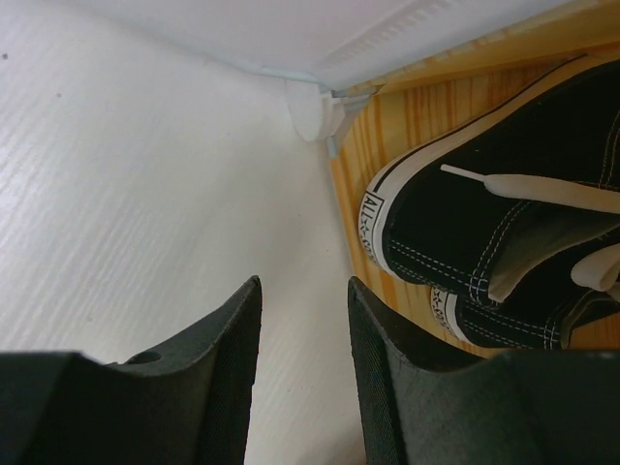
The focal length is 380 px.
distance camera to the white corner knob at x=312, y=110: 18.4 cm
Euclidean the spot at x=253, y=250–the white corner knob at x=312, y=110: 7.5 cm
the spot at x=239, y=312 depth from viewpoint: 10.5 cm
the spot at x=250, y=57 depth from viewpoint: 17.8 cm
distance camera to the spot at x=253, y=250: 19.4 cm
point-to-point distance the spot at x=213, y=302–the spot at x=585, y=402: 17.4 cm
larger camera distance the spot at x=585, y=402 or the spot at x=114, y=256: The spot at x=114, y=256
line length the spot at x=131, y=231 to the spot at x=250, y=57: 9.8 cm
